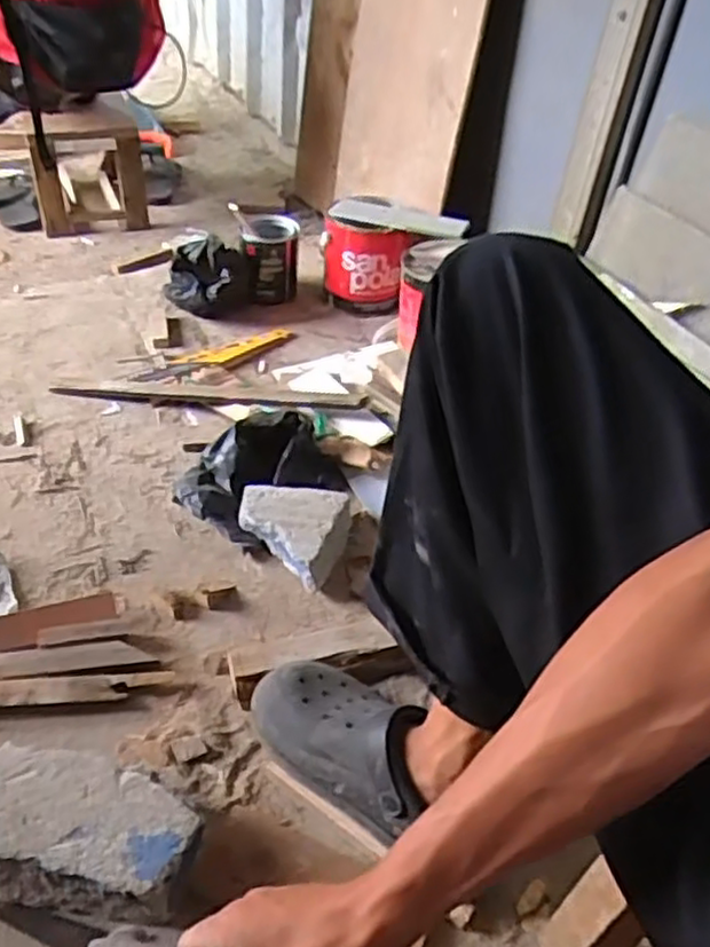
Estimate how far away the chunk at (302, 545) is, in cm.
97.9
